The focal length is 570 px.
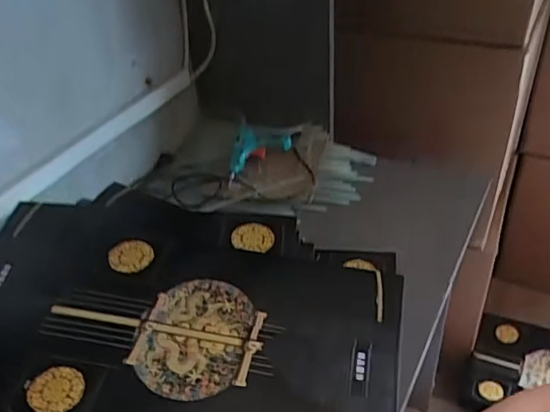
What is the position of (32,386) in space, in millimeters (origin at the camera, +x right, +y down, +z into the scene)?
(-244, 181, 556)

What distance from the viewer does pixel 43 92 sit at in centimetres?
93.9

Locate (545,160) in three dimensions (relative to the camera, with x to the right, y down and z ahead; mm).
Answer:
(637, -106, 1360)

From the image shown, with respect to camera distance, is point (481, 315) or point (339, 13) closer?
point (339, 13)

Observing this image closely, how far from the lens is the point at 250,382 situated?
1.853 ft

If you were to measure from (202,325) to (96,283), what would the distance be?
149 millimetres

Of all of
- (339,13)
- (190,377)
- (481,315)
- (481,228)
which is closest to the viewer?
(190,377)

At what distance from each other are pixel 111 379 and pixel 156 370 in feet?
0.150

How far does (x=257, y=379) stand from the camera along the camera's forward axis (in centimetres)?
56.7

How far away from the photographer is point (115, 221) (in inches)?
29.47

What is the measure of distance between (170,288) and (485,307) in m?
1.006

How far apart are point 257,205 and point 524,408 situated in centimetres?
69.0

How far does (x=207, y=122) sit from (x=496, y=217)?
69.8cm

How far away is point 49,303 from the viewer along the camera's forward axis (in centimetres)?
65.7

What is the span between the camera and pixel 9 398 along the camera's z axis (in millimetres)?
544

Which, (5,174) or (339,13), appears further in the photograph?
(339,13)

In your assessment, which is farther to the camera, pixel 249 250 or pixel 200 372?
pixel 249 250

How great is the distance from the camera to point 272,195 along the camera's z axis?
100.7 cm

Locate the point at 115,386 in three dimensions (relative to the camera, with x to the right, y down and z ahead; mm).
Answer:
(-161, 183, 560)

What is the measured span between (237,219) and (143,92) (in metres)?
0.459

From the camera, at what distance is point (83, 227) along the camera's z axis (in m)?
0.748

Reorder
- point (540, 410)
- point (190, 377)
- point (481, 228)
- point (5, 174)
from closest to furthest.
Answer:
point (540, 410) < point (190, 377) < point (5, 174) < point (481, 228)

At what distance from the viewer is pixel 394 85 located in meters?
1.222
